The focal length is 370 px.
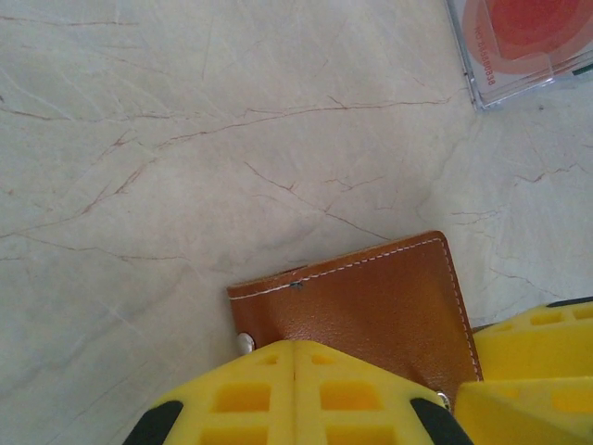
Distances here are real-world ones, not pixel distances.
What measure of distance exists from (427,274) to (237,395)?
7.5 cm

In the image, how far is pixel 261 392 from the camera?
0.229 ft

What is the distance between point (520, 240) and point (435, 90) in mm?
82

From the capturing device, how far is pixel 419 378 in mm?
113

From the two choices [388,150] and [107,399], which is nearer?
[107,399]

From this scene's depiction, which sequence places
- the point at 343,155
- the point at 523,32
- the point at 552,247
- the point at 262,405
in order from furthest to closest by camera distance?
the point at 552,247 → the point at 523,32 → the point at 343,155 → the point at 262,405

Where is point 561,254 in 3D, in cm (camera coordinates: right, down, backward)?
(14.2, 1.6, -18.9)

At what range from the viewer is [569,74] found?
14.8 cm

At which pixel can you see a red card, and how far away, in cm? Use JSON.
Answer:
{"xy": [523, 29], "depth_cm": 15.3}

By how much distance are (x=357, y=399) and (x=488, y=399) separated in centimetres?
4.3

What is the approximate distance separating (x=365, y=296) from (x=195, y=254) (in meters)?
0.05

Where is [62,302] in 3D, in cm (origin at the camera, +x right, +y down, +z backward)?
(-5.1, 1.8, -8.1)

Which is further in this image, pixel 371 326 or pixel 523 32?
pixel 523 32

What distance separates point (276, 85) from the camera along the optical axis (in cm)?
11.7

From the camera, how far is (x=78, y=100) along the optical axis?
0.290ft

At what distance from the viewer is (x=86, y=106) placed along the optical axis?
89 millimetres

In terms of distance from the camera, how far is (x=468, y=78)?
0.17 meters

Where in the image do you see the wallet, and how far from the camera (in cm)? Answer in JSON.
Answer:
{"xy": [371, 298], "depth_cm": 10.7}

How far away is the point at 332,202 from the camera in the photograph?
0.12 metres
